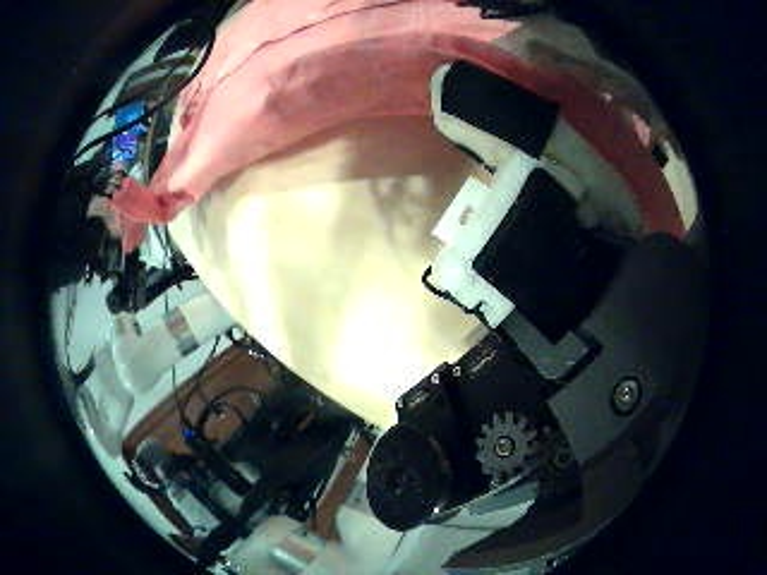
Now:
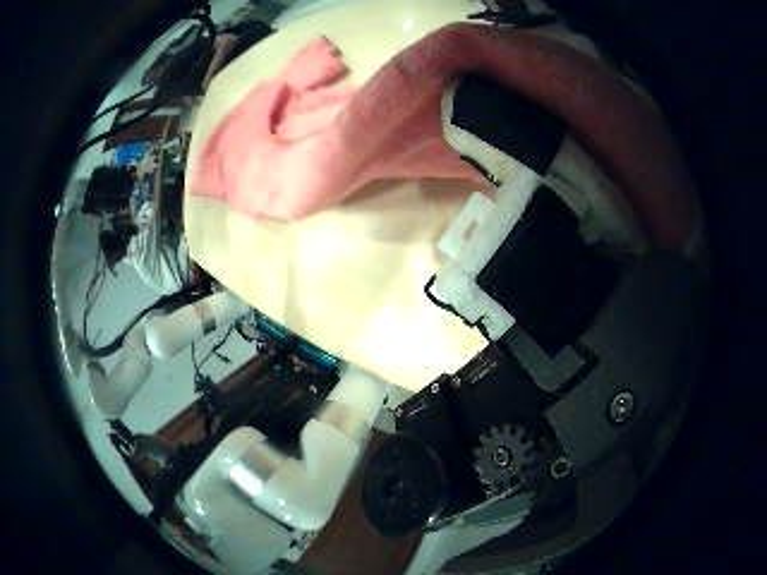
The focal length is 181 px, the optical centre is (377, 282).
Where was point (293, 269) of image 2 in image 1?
[316, 315]
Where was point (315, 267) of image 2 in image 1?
[368, 329]
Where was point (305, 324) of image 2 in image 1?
[331, 385]
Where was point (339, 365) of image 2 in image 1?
hidden
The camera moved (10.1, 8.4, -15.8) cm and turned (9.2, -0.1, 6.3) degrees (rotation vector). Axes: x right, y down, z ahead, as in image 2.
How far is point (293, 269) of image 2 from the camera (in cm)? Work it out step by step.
Match in image 1: (316, 315)
Lens distortion: small
Corrected for the turn = (316, 315) rotated by (-9.2, 0.1, -6.3) degrees = (319, 353)
Parallax in y = 353 − 269 = 84 px
Pixels from centre = 353 − 282 = 71 px
Depth = (focal length × move down − pixels from centre × move ahead) / parallax = (181 × 8.4 − 71 × (-15.8)) / 84 = (1520.4 − (-1121.8)) / 84 = 2642.2 / 84 = 31.5 cm
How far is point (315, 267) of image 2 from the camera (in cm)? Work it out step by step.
Match in image 1: (368, 329)
Lens distortion: small
Corrected for the turn = (368, 329) rotated by (-9.2, 0.1, -6.3) degrees = (375, 362)
Parallax in y = 362 − 267 = 95 px
Pixels from centre = 362 − 282 = 80 px
Depth = (focal length × move down − pixels from centre × move ahead) / parallax = (181 × 8.4 − 80 × (-15.8)) / 95 = (1520.4 − (-1264)) / 95 = 2784.4 / 95 = 29.3 cm
